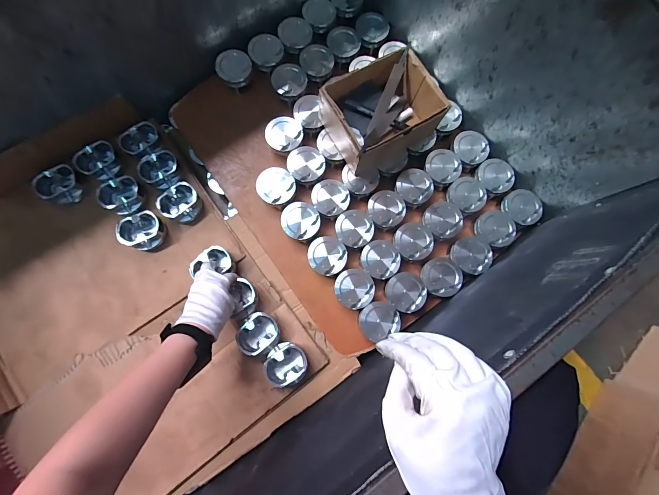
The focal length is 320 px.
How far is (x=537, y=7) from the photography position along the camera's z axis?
0.438 metres

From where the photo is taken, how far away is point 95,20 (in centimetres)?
47.5

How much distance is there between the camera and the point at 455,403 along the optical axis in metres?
0.229

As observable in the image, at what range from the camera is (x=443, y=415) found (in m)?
0.226

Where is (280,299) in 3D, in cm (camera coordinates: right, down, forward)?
(-9.8, 10.3, 62.9)

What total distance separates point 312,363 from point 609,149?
0.596 metres

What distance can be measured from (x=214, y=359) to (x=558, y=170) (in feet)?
2.356

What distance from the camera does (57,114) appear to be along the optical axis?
58.9 cm

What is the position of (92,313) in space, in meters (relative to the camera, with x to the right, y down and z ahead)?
(-0.458, 0.126, 0.612)

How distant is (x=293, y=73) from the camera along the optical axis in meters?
0.654

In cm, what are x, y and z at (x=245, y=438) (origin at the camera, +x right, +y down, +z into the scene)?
(-15.4, 35.0, 58.1)

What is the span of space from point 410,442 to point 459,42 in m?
0.648

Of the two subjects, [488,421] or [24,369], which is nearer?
[488,421]

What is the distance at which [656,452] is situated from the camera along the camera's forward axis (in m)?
0.754

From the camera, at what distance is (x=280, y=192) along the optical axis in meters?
0.630

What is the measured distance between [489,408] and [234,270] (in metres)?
0.500

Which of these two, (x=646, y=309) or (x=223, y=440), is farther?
(x=646, y=309)

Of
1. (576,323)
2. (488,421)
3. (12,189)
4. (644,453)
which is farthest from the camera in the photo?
(644,453)

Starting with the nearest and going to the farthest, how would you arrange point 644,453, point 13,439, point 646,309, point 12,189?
1. point 13,439
2. point 12,189
3. point 644,453
4. point 646,309

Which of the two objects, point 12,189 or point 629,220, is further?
point 12,189

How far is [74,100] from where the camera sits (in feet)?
1.891

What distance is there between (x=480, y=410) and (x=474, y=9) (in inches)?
23.43

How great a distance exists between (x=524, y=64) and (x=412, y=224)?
0.310 m
